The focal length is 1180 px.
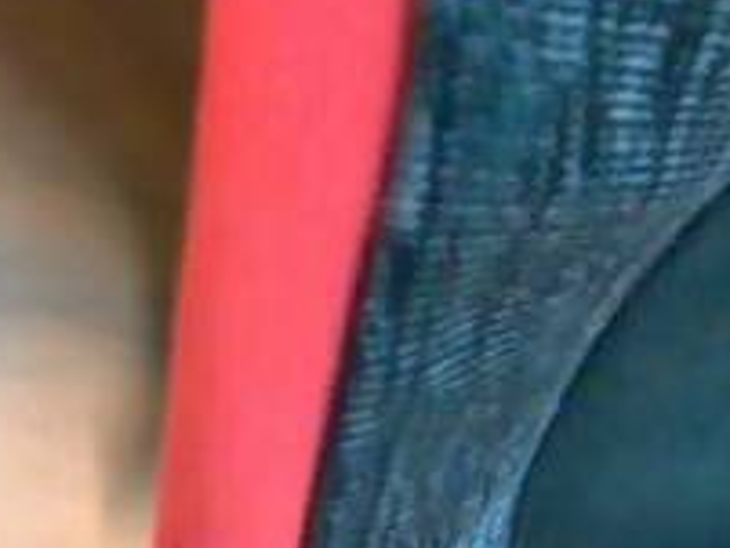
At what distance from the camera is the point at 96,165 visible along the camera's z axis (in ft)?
0.359

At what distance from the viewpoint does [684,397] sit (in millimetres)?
177

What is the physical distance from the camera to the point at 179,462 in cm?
13.1

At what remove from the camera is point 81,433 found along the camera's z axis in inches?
4.80

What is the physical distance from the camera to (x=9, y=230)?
0.109m

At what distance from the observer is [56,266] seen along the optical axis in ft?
0.368
